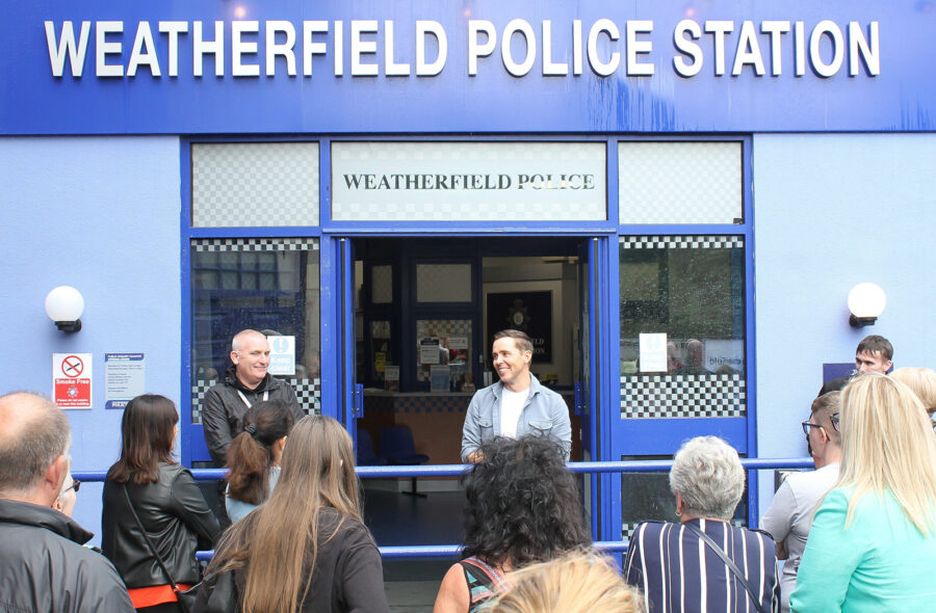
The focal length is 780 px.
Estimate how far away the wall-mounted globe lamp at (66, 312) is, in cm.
540.2
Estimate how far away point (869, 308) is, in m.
5.566
